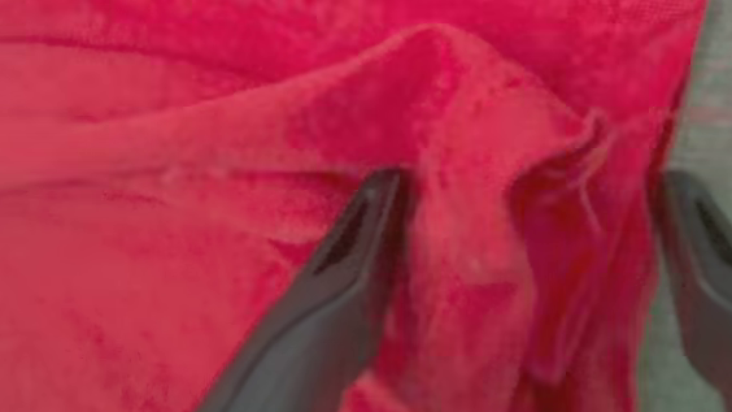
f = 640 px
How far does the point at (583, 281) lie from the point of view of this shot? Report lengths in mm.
The depth is 97 mm.

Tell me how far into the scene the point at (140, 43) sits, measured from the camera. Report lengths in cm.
Estimated at 13 cm.

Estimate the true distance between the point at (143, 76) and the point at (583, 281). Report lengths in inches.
Approximately 4 in.

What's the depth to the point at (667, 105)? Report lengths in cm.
That's 9 cm.

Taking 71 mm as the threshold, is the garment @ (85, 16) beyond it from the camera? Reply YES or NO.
YES.

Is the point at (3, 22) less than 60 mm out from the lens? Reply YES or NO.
NO.

